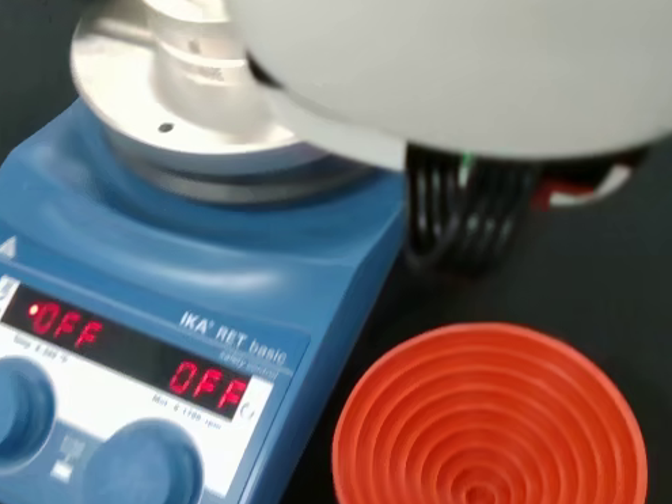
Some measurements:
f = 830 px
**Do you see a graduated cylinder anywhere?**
nope

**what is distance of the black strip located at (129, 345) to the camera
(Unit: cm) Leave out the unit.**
30.2

